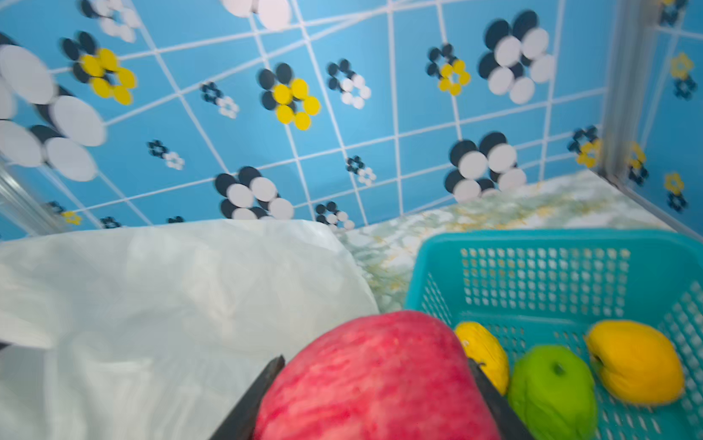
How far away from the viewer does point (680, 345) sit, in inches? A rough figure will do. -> 9 inches
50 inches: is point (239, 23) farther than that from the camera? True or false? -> False
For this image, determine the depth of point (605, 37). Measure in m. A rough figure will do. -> 0.43 metres
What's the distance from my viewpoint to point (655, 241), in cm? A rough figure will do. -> 26 centimetres
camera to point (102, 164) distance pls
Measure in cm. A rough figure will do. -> 62 centimetres
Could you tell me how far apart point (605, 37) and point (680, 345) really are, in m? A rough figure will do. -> 0.44 metres
